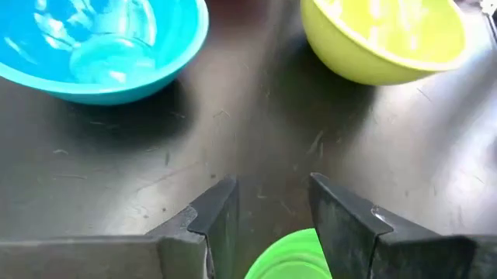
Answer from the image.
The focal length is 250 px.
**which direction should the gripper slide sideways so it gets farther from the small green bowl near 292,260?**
Left.

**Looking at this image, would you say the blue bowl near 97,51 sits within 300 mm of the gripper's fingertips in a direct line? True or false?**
True.

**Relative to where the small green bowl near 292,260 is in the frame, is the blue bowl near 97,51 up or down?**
Up.

